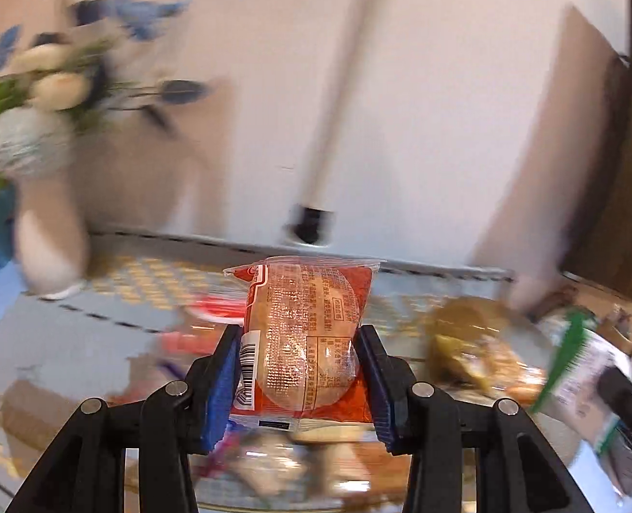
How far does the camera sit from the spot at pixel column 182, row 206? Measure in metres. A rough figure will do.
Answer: 0.33 metres
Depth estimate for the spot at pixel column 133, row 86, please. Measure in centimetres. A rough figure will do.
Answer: 22 centimetres
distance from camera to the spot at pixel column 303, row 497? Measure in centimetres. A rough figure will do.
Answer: 18 centimetres
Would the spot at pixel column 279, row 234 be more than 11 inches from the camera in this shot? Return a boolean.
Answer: true
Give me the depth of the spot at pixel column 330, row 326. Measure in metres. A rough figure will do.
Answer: 0.11 metres
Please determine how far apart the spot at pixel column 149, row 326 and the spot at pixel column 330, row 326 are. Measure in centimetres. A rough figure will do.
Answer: 25 centimetres
